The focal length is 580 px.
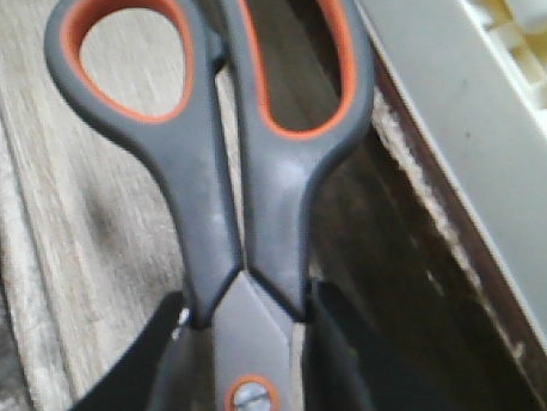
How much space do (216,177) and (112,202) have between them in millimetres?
101

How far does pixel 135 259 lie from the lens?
0.19 m

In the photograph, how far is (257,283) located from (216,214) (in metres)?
0.01

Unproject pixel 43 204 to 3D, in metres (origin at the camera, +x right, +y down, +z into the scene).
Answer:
(-0.075, 0.000, 0.189)

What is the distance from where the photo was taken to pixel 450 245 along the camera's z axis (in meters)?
0.14

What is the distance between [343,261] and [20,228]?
12.0 cm

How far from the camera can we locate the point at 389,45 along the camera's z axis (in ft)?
0.48

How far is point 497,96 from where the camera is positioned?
12.4 centimetres

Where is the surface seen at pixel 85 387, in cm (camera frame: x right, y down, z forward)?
(-5.5, 5.3, 17.2)

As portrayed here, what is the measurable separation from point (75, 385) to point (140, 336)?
0.295 feet

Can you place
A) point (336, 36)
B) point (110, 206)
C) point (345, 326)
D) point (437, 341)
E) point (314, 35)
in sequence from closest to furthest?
point (345, 326), point (336, 36), point (314, 35), point (110, 206), point (437, 341)

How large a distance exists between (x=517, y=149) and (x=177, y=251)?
116mm

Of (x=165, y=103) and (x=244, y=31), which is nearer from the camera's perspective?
(x=244, y=31)

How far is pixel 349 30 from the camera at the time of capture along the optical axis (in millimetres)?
121

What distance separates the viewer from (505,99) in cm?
12.3

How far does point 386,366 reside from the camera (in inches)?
3.42

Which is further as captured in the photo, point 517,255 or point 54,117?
point 54,117

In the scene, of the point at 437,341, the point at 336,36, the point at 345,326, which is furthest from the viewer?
the point at 437,341

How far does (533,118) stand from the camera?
0.12m

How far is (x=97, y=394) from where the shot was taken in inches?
3.10

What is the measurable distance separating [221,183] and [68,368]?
9.7 centimetres

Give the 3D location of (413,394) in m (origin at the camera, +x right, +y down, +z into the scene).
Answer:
(0.018, 0.025, 0.080)

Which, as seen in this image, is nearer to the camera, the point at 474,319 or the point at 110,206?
the point at 474,319
